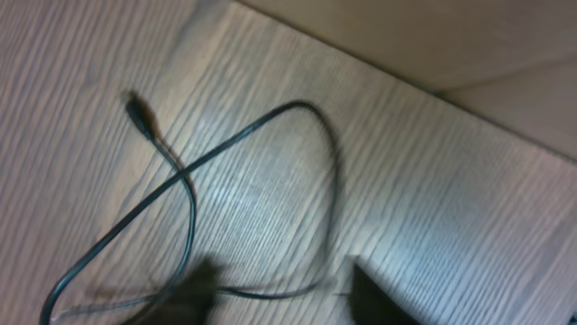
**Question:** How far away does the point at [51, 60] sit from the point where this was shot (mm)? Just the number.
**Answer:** 265

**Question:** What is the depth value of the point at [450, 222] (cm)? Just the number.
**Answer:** 26.1

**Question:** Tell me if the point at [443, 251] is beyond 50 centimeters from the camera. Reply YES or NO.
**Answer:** NO

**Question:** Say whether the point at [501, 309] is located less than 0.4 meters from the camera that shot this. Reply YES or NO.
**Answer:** YES

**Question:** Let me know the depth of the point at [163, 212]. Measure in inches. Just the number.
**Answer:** 10.7

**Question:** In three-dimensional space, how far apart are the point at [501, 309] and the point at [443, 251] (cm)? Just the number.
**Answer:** 7.8

